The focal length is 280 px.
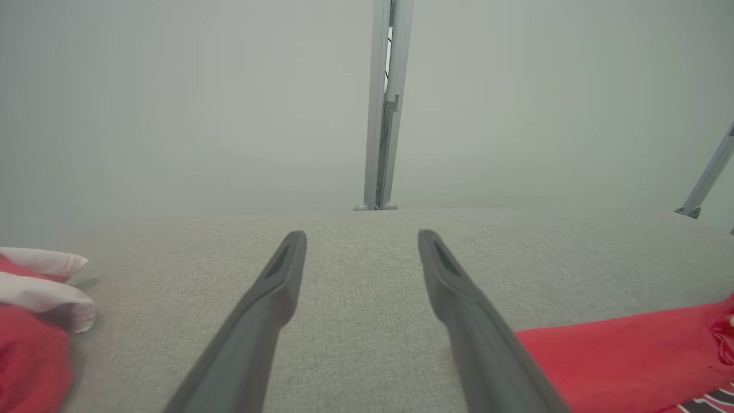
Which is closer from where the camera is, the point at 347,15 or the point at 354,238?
the point at 354,238

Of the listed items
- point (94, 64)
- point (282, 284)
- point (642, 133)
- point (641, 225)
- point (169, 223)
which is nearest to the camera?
point (282, 284)

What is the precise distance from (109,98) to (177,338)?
596 mm

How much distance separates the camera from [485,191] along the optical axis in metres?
0.778

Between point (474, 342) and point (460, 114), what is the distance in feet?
2.229

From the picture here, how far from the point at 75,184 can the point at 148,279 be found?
23.02 inches

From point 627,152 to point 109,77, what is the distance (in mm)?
1263

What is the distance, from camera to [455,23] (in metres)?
0.575

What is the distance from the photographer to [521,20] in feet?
1.918

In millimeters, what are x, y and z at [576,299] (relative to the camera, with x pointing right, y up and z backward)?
(196, -92, -261)

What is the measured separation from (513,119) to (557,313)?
1.859 feet

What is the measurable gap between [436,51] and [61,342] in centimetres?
68.4

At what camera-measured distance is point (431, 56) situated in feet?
1.975

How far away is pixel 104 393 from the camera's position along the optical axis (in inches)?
6.77

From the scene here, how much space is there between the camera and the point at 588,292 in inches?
10.65

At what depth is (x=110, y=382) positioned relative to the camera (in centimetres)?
17.8

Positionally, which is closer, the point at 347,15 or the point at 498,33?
the point at 347,15

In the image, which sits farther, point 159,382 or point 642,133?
point 642,133

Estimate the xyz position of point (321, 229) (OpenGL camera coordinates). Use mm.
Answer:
(-57, -37, -366)

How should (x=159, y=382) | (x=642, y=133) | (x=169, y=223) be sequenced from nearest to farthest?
1. (x=159, y=382)
2. (x=169, y=223)
3. (x=642, y=133)

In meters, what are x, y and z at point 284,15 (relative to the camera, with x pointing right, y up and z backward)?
(-0.156, 0.352, -0.527)

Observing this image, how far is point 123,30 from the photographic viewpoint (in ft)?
1.641

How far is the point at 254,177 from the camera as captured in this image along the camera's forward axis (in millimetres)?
670
